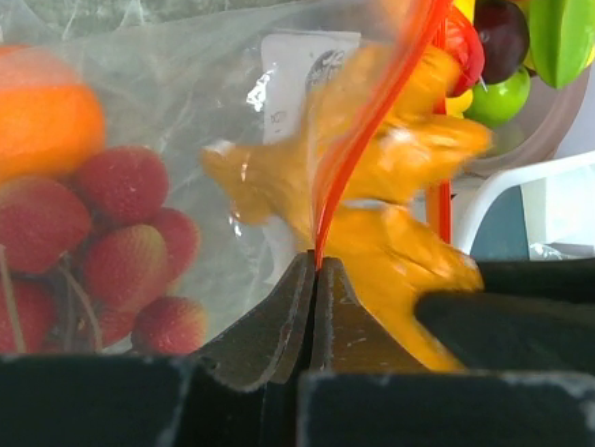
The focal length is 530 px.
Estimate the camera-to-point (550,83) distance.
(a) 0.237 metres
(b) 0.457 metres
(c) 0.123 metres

b

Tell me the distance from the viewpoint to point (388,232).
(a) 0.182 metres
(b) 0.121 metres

a

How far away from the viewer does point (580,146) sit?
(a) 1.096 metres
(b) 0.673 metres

b

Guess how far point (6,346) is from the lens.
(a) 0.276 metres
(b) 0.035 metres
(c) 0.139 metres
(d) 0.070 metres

a

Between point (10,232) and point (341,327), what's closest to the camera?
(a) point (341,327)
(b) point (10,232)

a

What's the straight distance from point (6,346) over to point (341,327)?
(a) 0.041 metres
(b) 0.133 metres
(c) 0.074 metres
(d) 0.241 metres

d

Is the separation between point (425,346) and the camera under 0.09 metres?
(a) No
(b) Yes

a

